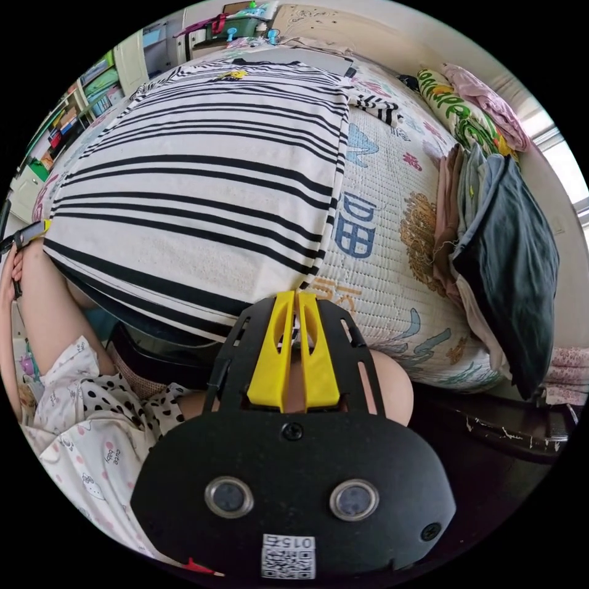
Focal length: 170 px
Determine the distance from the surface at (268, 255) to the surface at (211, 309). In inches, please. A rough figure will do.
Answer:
About 3 inches apart.
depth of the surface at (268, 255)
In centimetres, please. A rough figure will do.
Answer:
Approximately 16 centimetres.
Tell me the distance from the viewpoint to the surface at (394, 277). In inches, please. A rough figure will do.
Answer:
About 8 inches from the camera.
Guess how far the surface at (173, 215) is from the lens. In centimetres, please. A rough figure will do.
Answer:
Somewhere near 14 centimetres.
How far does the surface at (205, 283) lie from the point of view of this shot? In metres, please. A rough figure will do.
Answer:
Close to 0.15 metres.
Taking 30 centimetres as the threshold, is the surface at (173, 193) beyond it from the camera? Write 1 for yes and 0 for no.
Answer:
0
